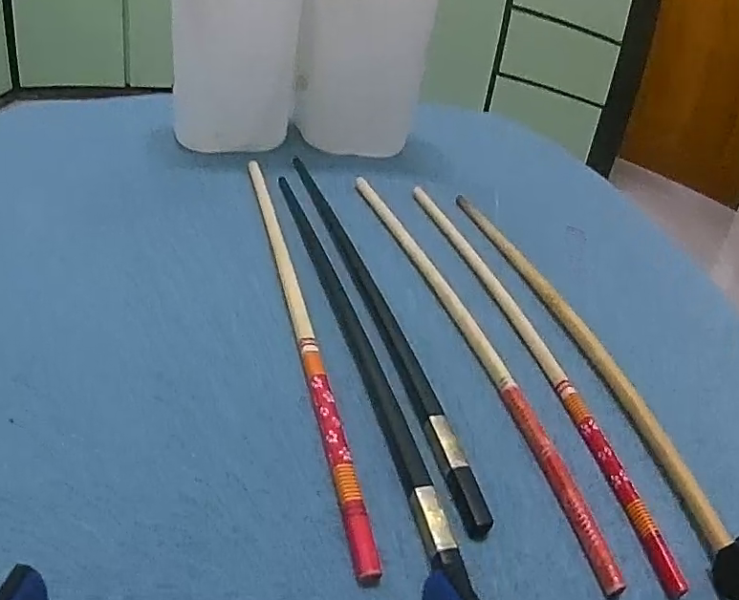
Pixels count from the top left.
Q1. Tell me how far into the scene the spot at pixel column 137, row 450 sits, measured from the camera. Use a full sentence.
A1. The range from the camera to the spot at pixel column 137, row 450 is 15.5 centimetres.

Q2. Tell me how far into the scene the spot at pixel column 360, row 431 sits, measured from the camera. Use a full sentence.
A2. The range from the camera to the spot at pixel column 360, row 431 is 17.9 centimetres.

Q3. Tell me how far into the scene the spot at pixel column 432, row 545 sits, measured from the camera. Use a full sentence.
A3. The range from the camera to the spot at pixel column 432, row 545 is 14.6 centimetres.

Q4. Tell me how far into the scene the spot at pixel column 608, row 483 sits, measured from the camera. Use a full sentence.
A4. The range from the camera to the spot at pixel column 608, row 483 is 18.3 centimetres.

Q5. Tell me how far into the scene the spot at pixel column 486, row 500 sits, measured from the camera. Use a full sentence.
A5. The range from the camera to the spot at pixel column 486, row 500 is 16.7 centimetres.

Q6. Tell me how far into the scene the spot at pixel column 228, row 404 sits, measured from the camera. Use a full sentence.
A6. The range from the camera to the spot at pixel column 228, row 404 is 17.6 centimetres.

